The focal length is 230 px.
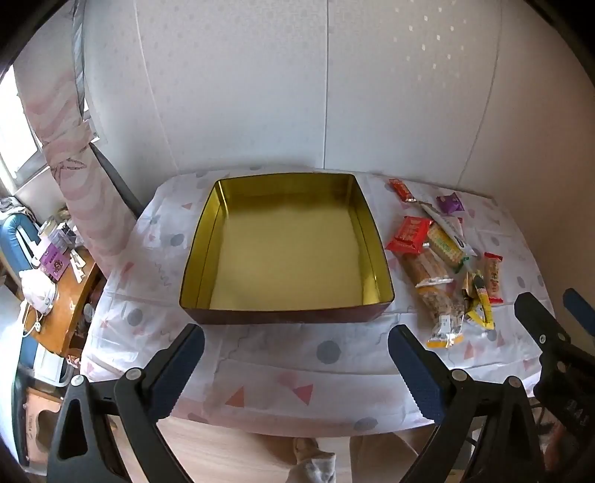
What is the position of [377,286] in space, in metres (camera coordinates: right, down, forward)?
(0.123, 0.042, 0.327)

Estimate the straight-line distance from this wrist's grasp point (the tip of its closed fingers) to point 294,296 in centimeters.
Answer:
19.5

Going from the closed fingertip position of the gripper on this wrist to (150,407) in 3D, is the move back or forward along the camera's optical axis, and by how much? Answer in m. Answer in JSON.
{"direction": "back", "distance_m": 0.079}

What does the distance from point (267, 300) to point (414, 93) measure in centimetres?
50.4

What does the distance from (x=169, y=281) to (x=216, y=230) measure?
127mm

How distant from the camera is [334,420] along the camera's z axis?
0.718ft

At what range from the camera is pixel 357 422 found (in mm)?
215

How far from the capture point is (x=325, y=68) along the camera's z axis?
0.332m

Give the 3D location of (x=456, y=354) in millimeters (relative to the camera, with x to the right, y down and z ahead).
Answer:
(234, 140, 250)

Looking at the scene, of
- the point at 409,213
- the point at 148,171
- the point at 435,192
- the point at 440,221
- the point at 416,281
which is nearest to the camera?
the point at 416,281

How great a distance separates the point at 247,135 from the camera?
46.8 centimetres

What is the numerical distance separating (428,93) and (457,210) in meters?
0.281

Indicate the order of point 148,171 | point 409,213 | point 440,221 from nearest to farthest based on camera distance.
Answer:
1. point 440,221
2. point 409,213
3. point 148,171

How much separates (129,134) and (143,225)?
0.287 metres

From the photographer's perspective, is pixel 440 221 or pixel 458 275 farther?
pixel 440 221

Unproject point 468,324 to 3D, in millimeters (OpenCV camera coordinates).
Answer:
(274, 105, 276)

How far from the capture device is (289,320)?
27.8cm

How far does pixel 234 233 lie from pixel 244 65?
35.3cm

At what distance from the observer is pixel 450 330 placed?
9.34 inches

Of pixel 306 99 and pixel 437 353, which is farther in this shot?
pixel 306 99

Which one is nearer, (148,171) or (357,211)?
(357,211)

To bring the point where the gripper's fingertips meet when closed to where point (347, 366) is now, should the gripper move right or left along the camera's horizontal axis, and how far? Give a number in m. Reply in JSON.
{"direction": "right", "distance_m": 0.066}

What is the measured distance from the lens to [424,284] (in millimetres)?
310

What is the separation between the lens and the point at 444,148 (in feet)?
1.397

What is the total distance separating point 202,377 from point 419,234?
0.403 metres

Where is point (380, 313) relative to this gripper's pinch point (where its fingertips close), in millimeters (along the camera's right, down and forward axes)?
(110, 37, 148)

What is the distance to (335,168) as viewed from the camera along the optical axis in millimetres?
523
